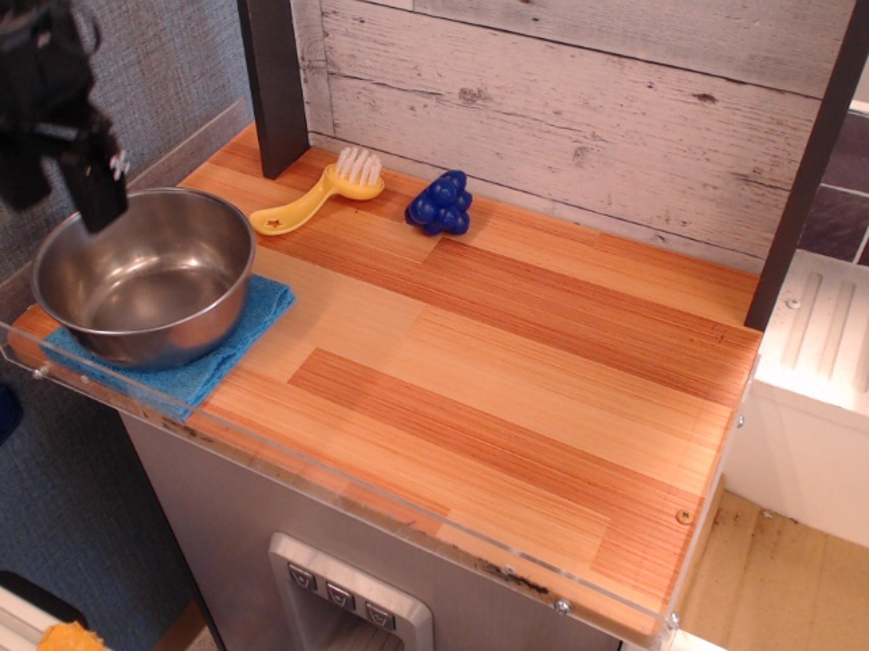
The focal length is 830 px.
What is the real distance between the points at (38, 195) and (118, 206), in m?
0.056
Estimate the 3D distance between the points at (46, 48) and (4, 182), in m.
0.084
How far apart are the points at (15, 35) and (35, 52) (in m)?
0.013
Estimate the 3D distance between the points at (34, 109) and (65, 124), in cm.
2.0
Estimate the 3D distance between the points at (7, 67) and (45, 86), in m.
0.022
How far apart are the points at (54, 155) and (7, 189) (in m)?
0.047
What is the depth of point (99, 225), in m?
0.427
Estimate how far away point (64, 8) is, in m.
0.395
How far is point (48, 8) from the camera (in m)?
0.387
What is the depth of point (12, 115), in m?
0.397
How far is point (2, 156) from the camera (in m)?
0.432
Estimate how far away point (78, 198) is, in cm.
41.4
